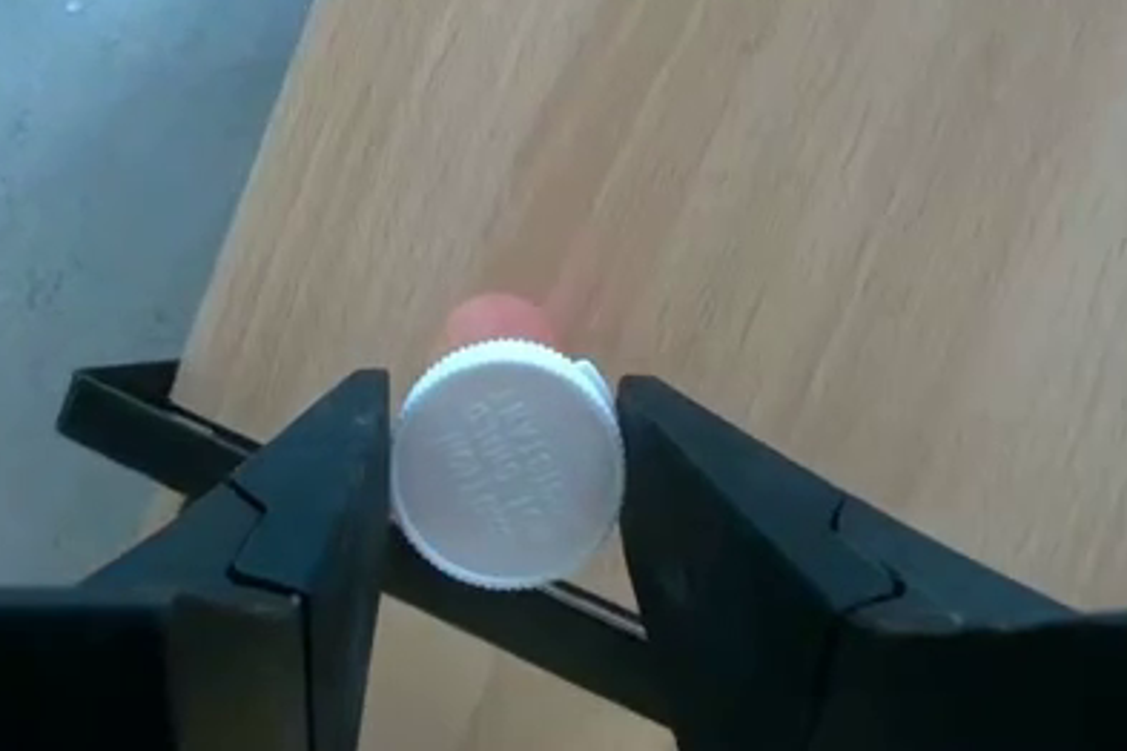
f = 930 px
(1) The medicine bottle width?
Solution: ~0.024 meters.
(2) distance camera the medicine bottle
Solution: ~0.164 meters.
